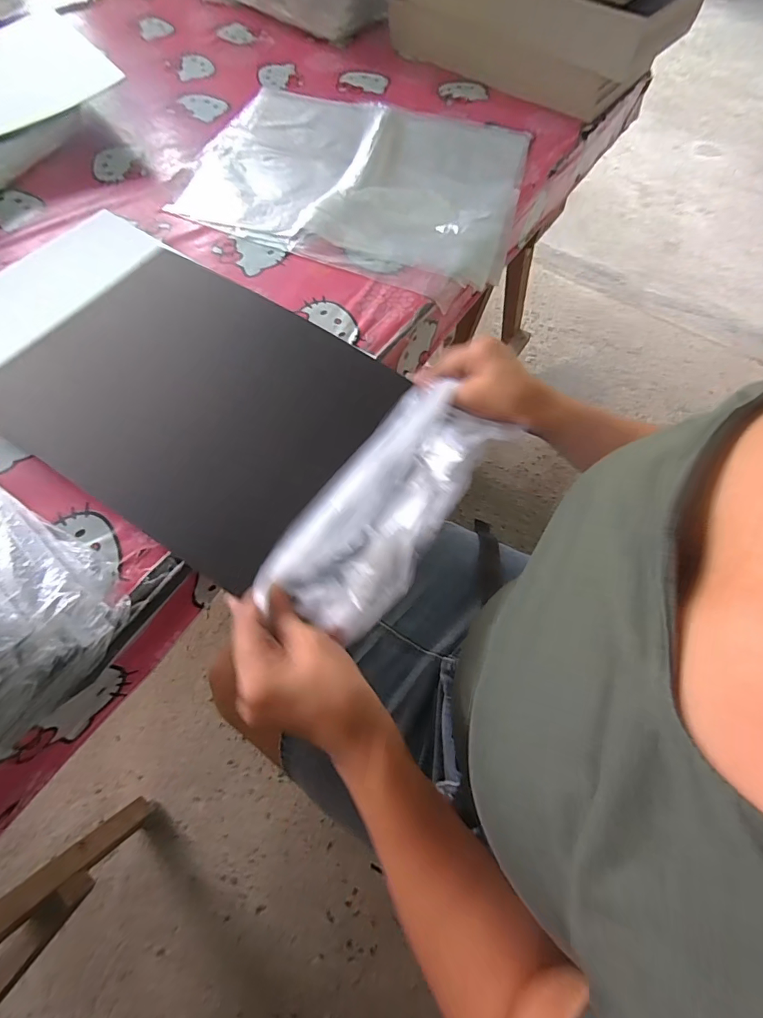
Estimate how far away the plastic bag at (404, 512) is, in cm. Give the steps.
Edge pixels: (442, 379), (266, 613)
True span ≈ 22.7 cm
Apparent span = √((442 - 266)² + (613 - 379)²) = 293 px
Focal length ≈ 430 px
Distance = focal length · true span / apparent span = 430 · 22.7 / 293 = 33.3 cm
